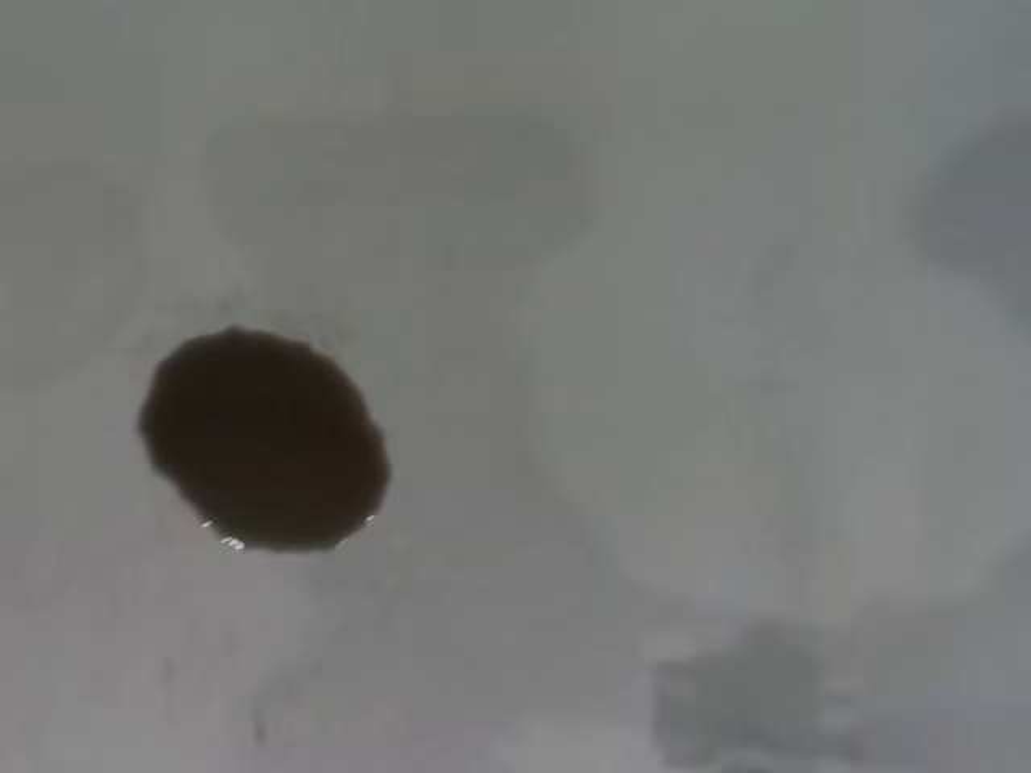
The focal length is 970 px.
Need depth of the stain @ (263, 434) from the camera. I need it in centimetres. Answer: approximately 29.2 cm
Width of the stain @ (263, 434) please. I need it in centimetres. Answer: approximately 7.9 cm
